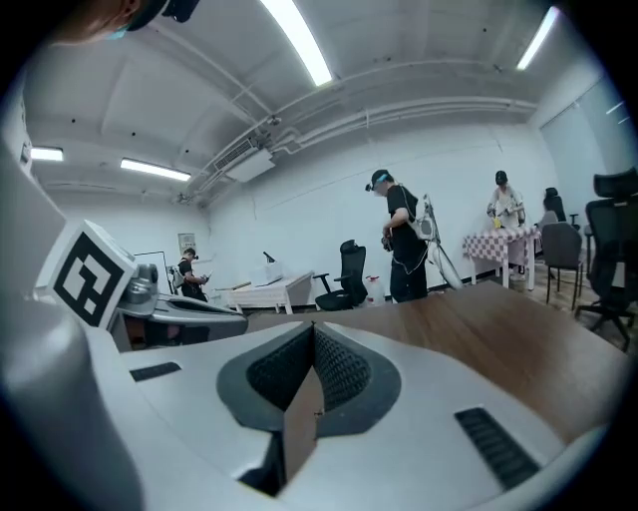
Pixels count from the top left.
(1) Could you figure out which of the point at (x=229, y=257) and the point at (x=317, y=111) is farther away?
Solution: The point at (x=229, y=257)
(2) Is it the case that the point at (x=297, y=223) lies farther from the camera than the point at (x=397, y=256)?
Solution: Yes
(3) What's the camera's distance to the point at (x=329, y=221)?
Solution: Around 2.48 metres
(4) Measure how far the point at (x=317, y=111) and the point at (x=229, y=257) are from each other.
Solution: Around 3.54 metres
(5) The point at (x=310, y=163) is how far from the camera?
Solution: Around 2.56 metres
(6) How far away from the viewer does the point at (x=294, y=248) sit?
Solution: Around 2.74 metres
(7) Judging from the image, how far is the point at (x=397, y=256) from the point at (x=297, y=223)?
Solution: Around 1.91 metres
